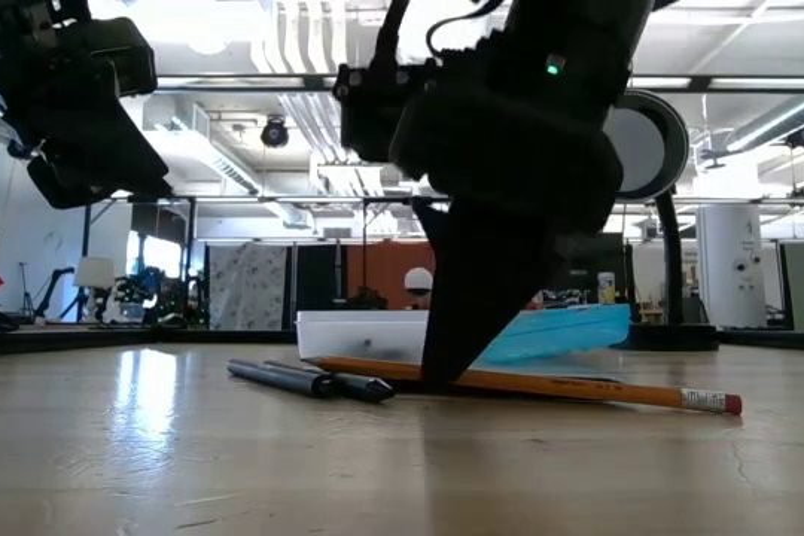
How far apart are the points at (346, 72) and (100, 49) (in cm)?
27.0
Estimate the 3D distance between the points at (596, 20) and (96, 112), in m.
0.308
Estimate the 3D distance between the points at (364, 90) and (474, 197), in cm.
6.1
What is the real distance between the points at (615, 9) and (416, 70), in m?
0.079
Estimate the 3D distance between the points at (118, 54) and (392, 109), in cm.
28.2
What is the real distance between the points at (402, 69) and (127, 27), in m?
0.293
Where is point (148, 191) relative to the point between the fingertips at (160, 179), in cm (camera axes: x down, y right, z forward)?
0.7, -1.1, 0.4
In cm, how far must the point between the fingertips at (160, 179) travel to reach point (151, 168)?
1.4
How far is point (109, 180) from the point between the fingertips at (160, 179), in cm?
3.7
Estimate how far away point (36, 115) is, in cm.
29.7
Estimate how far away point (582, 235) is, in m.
0.138
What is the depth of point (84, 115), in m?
0.311
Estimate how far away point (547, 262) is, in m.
0.169
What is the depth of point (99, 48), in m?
0.342
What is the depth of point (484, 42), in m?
0.195
